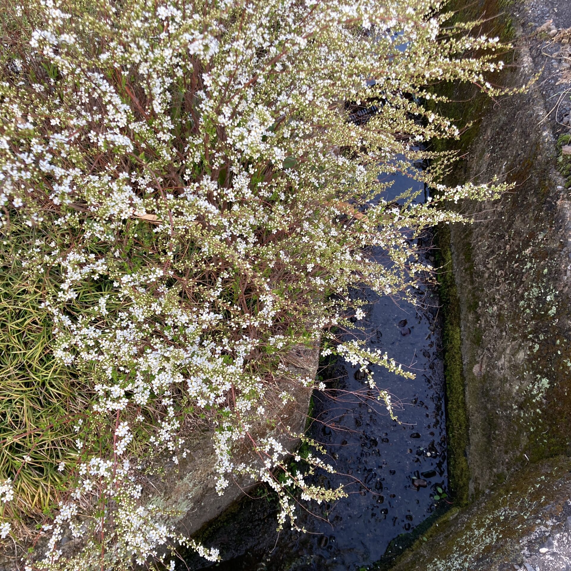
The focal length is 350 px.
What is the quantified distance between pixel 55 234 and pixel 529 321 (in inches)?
163

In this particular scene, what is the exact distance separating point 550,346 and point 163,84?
373 centimetres

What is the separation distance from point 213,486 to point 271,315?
1.72 m

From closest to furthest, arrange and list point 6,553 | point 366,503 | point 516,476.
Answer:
point 6,553
point 516,476
point 366,503

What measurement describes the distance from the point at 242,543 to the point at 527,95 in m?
5.54

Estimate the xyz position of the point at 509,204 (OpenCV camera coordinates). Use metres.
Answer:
(2.37, -0.86, 3.74)

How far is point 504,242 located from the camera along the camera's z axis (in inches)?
148

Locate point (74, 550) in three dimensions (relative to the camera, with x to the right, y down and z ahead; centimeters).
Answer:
(-143, 179, 239)

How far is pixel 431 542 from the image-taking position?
3355mm

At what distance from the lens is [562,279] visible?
3121mm

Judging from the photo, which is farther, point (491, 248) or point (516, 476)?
point (491, 248)

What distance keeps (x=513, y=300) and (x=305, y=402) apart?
2.30 meters

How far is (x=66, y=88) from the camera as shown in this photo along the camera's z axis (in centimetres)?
248

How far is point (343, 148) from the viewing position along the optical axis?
4.43 metres

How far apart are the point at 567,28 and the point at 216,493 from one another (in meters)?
6.02

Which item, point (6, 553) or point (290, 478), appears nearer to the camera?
point (6, 553)

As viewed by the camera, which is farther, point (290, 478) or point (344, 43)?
point (290, 478)

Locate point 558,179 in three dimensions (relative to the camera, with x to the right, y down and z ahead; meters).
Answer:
(2.58, -1.00, 3.34)

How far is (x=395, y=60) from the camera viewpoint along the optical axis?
7.77ft

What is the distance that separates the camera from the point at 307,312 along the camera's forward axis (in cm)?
296

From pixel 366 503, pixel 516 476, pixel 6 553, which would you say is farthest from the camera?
pixel 366 503

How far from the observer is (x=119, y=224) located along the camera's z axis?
2.28m

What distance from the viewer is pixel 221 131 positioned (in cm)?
260
